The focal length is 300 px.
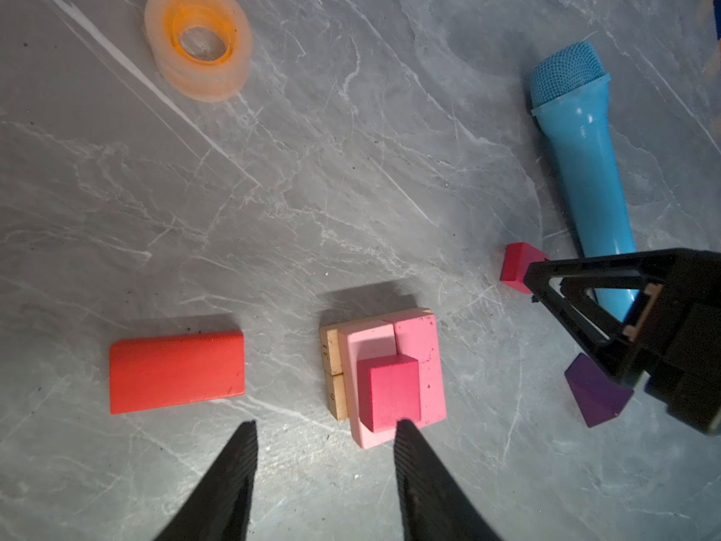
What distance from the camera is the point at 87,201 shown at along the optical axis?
5.37 inches

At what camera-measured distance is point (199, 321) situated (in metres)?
0.158

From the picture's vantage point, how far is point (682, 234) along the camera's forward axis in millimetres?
382

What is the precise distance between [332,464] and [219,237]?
147 mm

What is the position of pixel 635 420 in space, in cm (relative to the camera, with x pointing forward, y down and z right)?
(33.1, 13.7, 26.6)

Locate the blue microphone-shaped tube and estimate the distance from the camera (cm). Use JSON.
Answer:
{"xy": [584, 163], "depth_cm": 26.2}

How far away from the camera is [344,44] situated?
0.202 meters

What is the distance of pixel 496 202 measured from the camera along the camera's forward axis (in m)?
0.259

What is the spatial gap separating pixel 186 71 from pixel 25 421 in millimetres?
174

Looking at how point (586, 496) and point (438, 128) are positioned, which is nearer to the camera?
point (438, 128)

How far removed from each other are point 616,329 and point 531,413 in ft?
0.315

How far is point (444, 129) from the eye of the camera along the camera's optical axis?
0.779 feet

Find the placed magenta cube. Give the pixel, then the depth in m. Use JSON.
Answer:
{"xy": [390, 391], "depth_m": 0.160}

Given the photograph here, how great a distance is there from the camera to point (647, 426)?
0.340 meters

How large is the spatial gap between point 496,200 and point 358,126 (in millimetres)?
129

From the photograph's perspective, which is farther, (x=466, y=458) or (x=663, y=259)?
(x=466, y=458)

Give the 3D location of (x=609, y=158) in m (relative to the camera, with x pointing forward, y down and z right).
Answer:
(0.259, -0.082, 0.193)

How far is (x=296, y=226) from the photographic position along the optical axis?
0.184 m

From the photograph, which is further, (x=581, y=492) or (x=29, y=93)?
(x=581, y=492)
